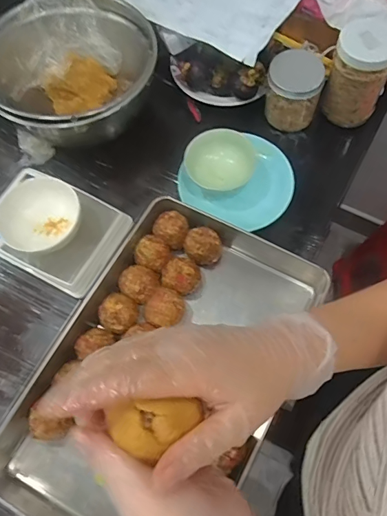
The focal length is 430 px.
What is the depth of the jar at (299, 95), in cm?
70.1
